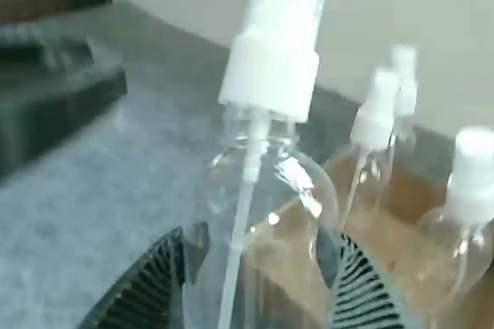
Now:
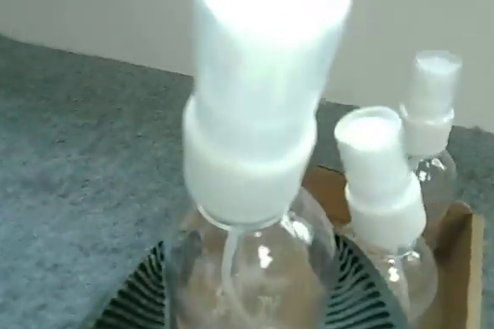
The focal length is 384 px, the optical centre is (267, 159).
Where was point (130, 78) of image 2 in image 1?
hidden
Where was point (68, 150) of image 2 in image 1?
[201, 117]
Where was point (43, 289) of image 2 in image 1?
[185, 213]
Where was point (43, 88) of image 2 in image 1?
[179, 62]
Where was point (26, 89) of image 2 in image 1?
[166, 60]
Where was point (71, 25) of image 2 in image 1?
[206, 14]
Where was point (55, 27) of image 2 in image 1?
[192, 13]
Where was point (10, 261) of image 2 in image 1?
[161, 188]
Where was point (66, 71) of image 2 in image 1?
[198, 52]
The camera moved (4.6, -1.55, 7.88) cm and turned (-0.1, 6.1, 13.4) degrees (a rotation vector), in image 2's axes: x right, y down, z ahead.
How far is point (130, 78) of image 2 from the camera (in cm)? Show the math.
Same point in image 1: hidden, so can't triangulate
Depth ≈ 43.3 cm
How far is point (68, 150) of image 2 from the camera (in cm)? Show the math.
Same point in image 1: (201, 117)
Lens distortion: small
Without the rotation = (201, 117) rotated by (0.1, -6.1, -13.4) degrees = (150, 137)
Shift in x = 150 - 68 = 82 px
Pixels from centre = 150 - 267 = -117 px
Depth = (focal length · move right - pixels from centre · move ahead) / shift = (384 · 4.6 - (-117) · 7.88) / 82 = (1766.4 - (-921.96)) / 82 = 2688.36 / 82 = 32.8 cm
